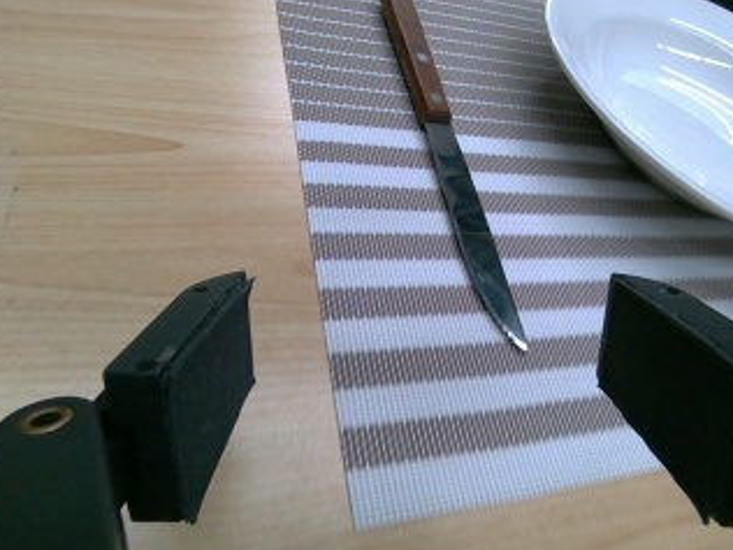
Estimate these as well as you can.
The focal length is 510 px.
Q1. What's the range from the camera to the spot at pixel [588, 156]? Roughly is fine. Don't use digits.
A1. two hundred forty-one millimetres

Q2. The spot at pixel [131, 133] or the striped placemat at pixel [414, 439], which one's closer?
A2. the striped placemat at pixel [414, 439]

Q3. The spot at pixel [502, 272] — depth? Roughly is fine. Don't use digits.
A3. one hundred eighty-four millimetres

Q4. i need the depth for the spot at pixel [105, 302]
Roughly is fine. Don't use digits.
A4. one hundred forty-five millimetres

